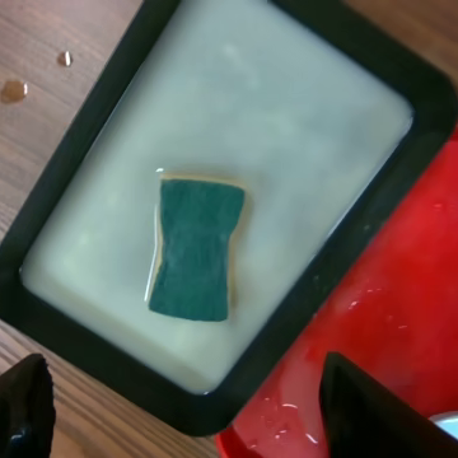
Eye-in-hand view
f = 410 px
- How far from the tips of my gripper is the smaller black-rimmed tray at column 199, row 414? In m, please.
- 0.214 m
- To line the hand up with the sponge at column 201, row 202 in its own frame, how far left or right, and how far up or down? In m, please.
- right by 0.009 m, down by 0.025 m
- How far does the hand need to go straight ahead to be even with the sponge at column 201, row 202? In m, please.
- 0.164 m
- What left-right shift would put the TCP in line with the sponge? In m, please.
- right by 0.009 m
